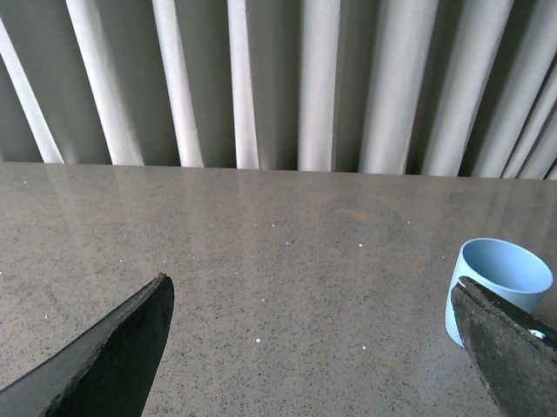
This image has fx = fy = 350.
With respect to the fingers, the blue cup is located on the right.
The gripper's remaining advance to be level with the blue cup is 8.2 in.
